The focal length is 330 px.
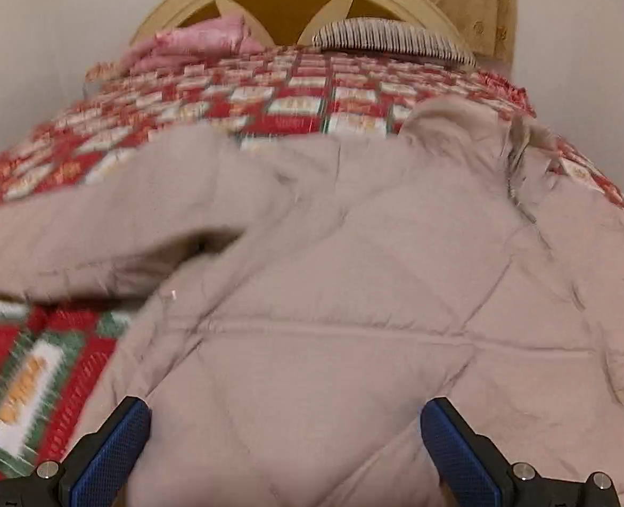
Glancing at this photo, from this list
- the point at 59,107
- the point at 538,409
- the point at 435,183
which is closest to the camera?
the point at 538,409

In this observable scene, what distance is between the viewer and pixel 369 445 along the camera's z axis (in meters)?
0.084

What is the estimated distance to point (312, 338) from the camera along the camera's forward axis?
11.7cm

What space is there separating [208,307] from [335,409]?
0.068 m

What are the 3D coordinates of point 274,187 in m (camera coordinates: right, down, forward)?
(-0.021, -0.039, 0.191)

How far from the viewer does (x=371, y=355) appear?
0.110m

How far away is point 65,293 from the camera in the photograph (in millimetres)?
153

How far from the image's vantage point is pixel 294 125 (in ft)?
1.250

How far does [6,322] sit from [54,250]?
0.213ft

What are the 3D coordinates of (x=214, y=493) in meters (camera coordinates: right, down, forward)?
(-0.027, 0.068, 0.072)

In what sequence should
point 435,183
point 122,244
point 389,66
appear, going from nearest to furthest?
point 122,244
point 435,183
point 389,66

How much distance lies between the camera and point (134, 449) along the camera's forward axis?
76 mm

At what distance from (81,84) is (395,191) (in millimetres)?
2108

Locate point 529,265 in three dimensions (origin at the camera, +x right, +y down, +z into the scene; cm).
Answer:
(13.6, 0.2, 17.2)

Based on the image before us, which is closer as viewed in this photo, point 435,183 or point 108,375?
point 108,375

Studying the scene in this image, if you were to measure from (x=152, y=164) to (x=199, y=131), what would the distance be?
1.90 inches

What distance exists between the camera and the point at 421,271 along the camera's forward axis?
0.493 feet

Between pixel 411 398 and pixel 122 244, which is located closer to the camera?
pixel 411 398

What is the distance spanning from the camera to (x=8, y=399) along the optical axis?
0.354 feet

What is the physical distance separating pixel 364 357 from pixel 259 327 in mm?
41

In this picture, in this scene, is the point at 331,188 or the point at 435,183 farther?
the point at 435,183

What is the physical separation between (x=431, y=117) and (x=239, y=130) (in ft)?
0.722

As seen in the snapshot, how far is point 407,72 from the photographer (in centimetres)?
82.7
